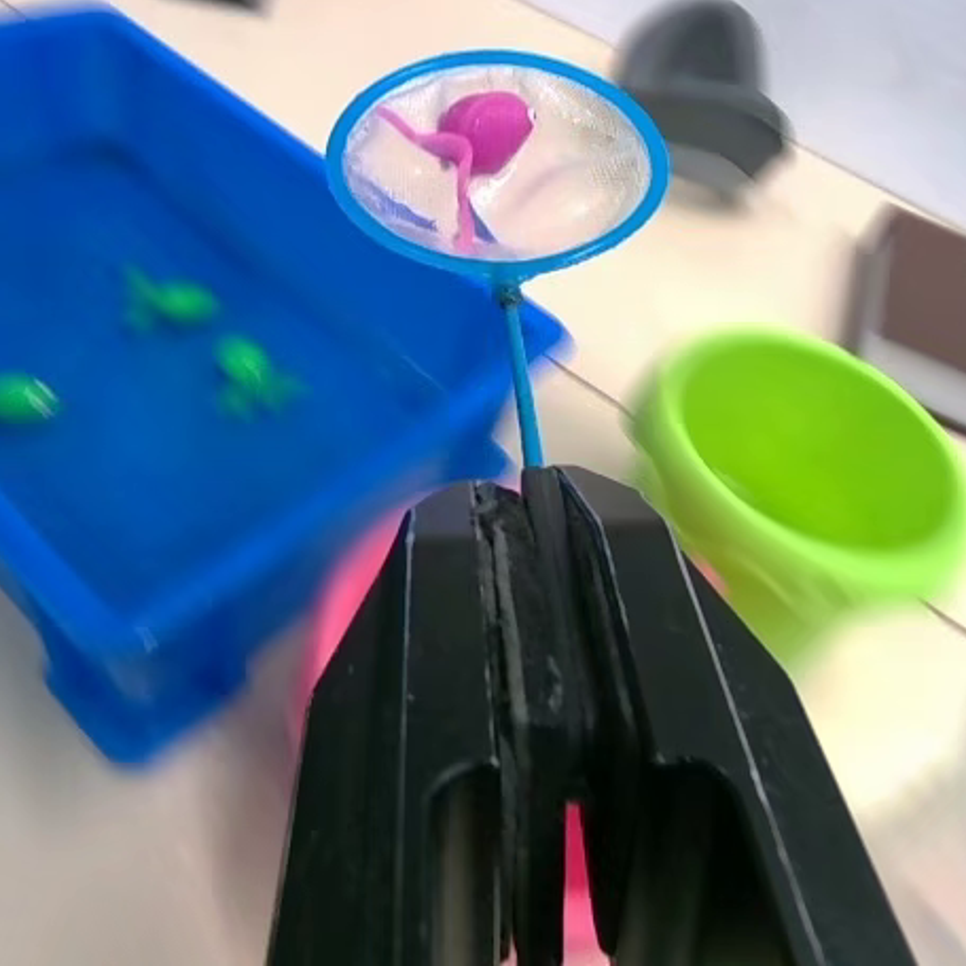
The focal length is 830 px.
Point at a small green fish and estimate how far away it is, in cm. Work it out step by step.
Position in the image: (255, 384)
Opposite edges: (222, 405), (267, 357)
Span in pixels = sqrt((267 - 222)^2 + (405 - 357)^2) = 66 px
Actual span: about 2.7 cm
Depth = focal length * actual span / span in pixels = 830 * 2.7 / 66 = 34.0 cm
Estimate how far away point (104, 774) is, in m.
0.231
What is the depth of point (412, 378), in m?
0.351
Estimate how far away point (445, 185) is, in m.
0.186
